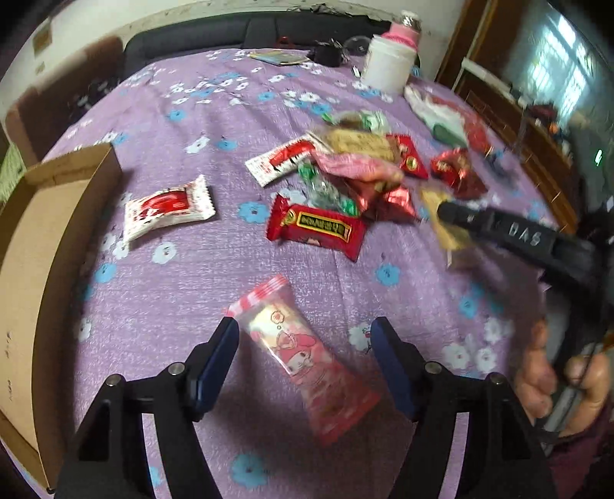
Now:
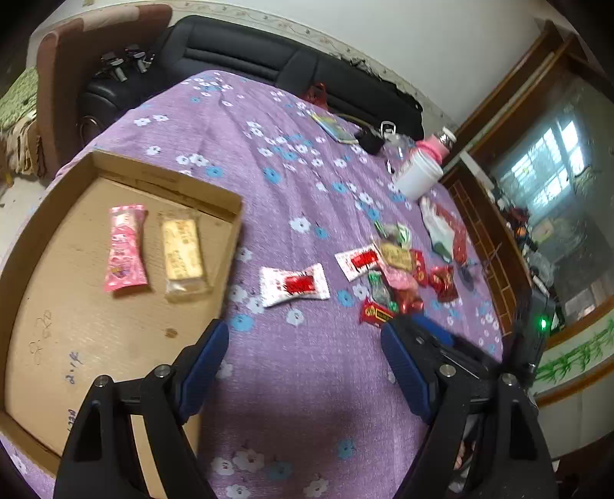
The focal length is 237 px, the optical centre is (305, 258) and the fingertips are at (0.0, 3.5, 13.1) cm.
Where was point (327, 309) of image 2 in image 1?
[217, 232]
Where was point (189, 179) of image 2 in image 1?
[74, 153]
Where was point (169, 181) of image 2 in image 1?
[66, 165]
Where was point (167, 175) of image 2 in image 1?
[63, 160]
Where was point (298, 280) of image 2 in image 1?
[157, 201]
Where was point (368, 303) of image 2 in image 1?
[287, 207]
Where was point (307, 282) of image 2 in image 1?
[172, 200]
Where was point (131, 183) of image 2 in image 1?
[52, 183]
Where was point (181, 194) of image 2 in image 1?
[78, 171]
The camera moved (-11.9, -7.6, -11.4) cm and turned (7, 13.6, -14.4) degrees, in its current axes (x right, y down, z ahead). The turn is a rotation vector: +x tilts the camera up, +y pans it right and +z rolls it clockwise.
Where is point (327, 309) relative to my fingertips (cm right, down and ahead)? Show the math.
Same point in image 1: (217, 232)
Lens distortion: small
With the camera's turn undone = (217, 232) rotated by (-7, -13.6, 14.4) degrees = (155, 229)
Shift in x = 155 - 327 = -172 px
Pixels from centre = 155 - 305 = -150 px
Depth = (focal length * move right - pixels from centre * move ahead) / shift = (237 * (-11.9) - (-150) * (-11.4)) / (-172) = (-2820.3 - 1710) / (-172) = -4530.3 / (-172) = 26.3 cm
Right of the camera ~ 2.5 cm
Down from the camera ~ 5.8 cm
From the fingertips = (right, down, depth) - fingertips = (2.5, 5.8, 26.3) - (0.0, 3.5, 13.1) = (2.5, 2.3, 13.2) cm
Between the fingers? no
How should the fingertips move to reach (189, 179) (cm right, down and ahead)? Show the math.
Same point in image 1: (74, 153)
Lens distortion: too large to triangulate
Estimated depth ~ 20.9 cm
Right of the camera ~ -11.7 cm
Down from the camera ~ -7.9 cm
From the fingertips = (right, down, depth) - fingertips = (-11.7, -7.9, 20.9) - (0.0, 3.5, 13.1) = (-11.7, -11.4, 7.8) cm
Between the fingers? no
